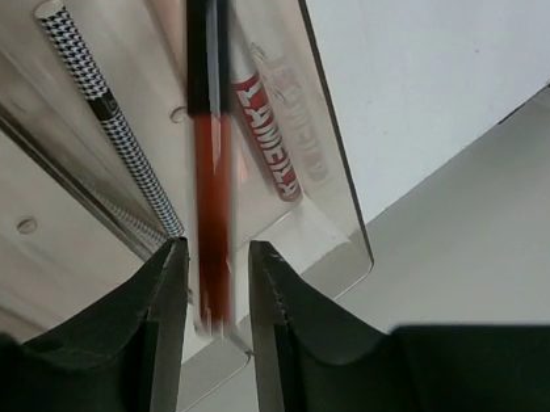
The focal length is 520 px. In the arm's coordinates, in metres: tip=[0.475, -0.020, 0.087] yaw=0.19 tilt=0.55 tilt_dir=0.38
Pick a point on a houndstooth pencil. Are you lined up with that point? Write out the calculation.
Houndstooth pencil: pixel (108, 127)
Where the gripper would land: (121, 122)
Offset right in the image ≈ -0.005 m
Offset up in the image ≈ -0.002 m
Image right, in the arm's axes = (cos(yaw), sin(yaw)) = (cos(0.19), sin(0.19)) = (0.982, 0.189)
Image up, in the arm's axes = (-sin(yaw), cos(yaw)) = (-0.189, 0.982)
Move = offset right · image right + offset up · image up = -0.005 · (0.982, 0.189) + (-0.002) · (-0.189, 0.982) = (-0.005, -0.003) m
Target = tip + move = (0.475, -0.020) + (-0.005, -0.003) = (0.470, -0.023) m
Length of the move = √((-0.005)² + (-0.003)²) = 0.006 m
Lined up (within 0.02 m)? 0.006 < 0.02, so yes
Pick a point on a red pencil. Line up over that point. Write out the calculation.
Red pencil: pixel (208, 127)
Where the gripper would land: (121, 122)
Offset right in the image ≈ 0.002 m
Offset up in the image ≈ 0.038 m
Image right, in the arm's axes = (cos(yaw), sin(yaw)) = (cos(0.19), sin(0.19)) = (0.982, 0.189)
Image up, in the arm's axes = (-sin(yaw), cos(yaw)) = (-0.189, 0.982)
Move = offset right · image right + offset up · image up = 0.002 · (0.982, 0.189) + 0.038 · (-0.189, 0.982) = (-0.005, 0.038) m
Target = tip + move = (0.475, -0.020) + (-0.005, 0.038) = (0.470, 0.018) m
Length of the move = √((-0.005)² + 0.038²) = 0.038 m
Lined up to begin with (within 0.02 m)? 0.038 ≥ 0.02, so no
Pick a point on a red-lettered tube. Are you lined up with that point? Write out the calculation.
Red-lettered tube: pixel (268, 134)
Where the gripper would land: (121, 122)
Offset right in the image ≈ 0.063 m
Offset up in the image ≈ -0.028 m
Image right, in the arm's axes = (cos(yaw), sin(yaw)) = (cos(0.19), sin(0.19)) = (0.982, 0.189)
Image up, in the arm's axes = (-sin(yaw), cos(yaw)) = (-0.189, 0.982)
Move = offset right · image right + offset up · image up = 0.063 · (0.982, 0.189) + (-0.028) · (-0.189, 0.982) = (0.067, -0.016) m
Target = tip + move = (0.475, -0.020) + (0.067, -0.016) = (0.542, -0.036) m
Length of the move = √(0.067² + (-0.016)²) = 0.069 m
Lined up (within 0.02 m)? 0.069 ≥ 0.02, so no
